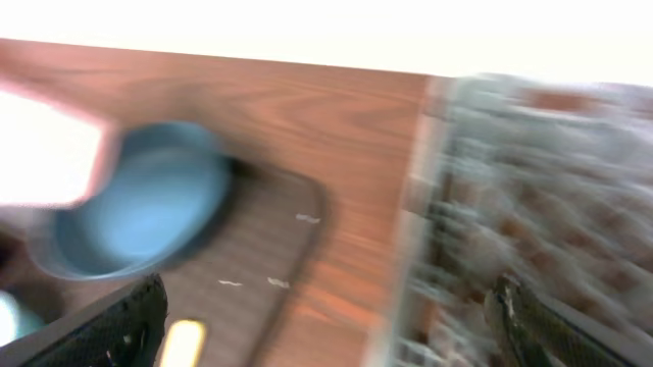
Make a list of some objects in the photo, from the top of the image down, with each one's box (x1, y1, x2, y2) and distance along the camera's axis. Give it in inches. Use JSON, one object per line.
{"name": "metal wire dish rack", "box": [386, 74, 653, 367], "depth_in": 12.6}
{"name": "blue bowl", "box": [31, 121, 232, 280], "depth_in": 16.4}
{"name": "dark gray tray", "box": [0, 162, 324, 367], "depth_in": 13.1}
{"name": "yellow object", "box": [160, 320, 206, 367], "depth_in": 11.8}

